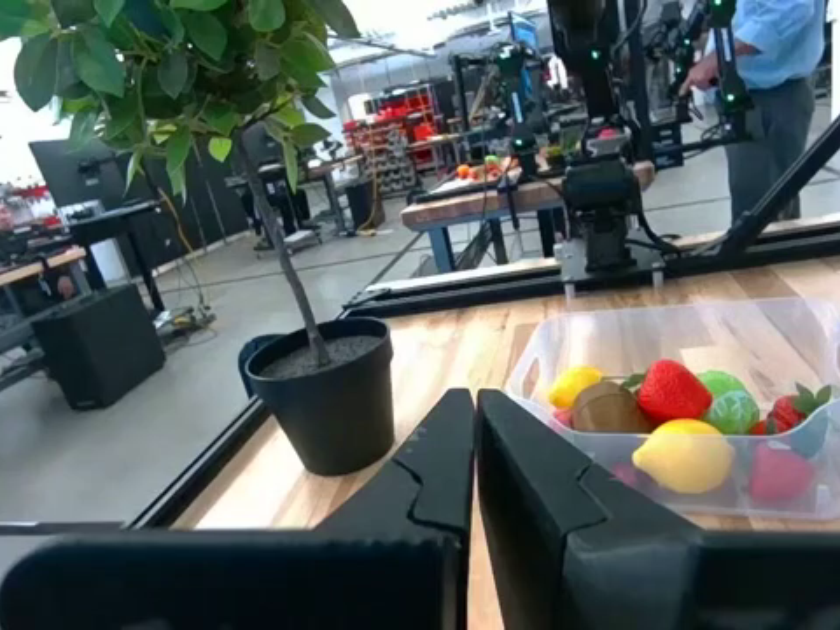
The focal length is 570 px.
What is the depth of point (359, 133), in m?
4.75
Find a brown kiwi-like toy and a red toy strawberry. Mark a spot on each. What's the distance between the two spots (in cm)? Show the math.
Brown kiwi-like toy: pixel (604, 412), depth ≈ 36.2 cm
Red toy strawberry: pixel (674, 396), depth ≈ 35.1 cm
Offset in the image plane ≈ 4.2 cm
Depth offset = 36.2 − 35.1 = 1.1 cm
Distance = √(offset in the image plane² + depth offset²) = √(4.2² + 1.1²) = 4.3 cm
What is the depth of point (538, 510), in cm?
6.6
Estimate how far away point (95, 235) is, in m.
3.48
